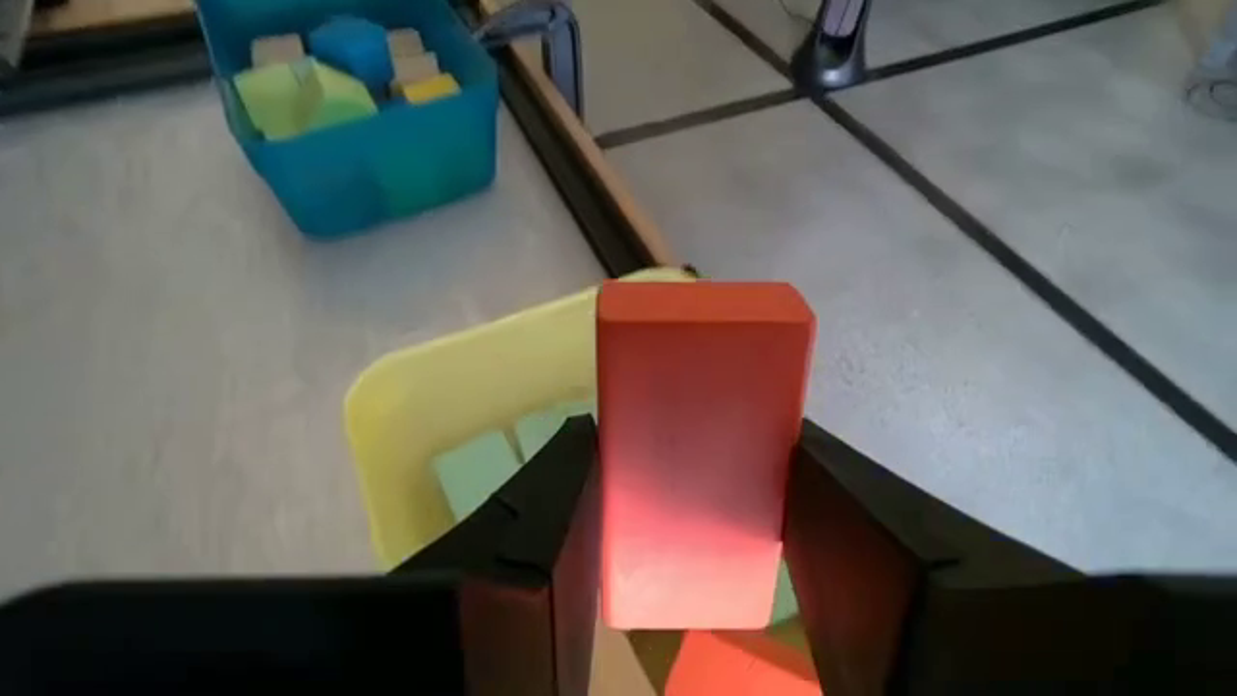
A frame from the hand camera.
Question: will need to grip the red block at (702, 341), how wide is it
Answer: Maybe 2.7 centimetres.

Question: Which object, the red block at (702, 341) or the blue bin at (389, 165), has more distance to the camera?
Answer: Probably the blue bin.

